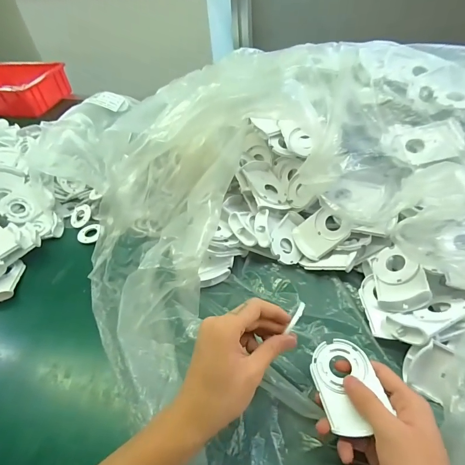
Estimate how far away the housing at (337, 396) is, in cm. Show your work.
Edges: (323, 341), (371, 435)
Actual span ≈ 10.0 cm
Span in the image = sqrt((371 - 323)^2 + (435 - 341)^2) = 106 px
Focal length ≈ 330 px
Distance from the camera = focal length * actual span / span in the image = 330 * 10.0 / 106 = 31.1 cm
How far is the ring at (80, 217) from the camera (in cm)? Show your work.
Edges: (80, 205), (80, 227)
Actual span ≈ 4.0 cm
Span in the image = 227 - 205 = 22 px
Distance from the camera = focal length * actual span / span in the image = 330 * 4.0 / 22 = 60.0 cm
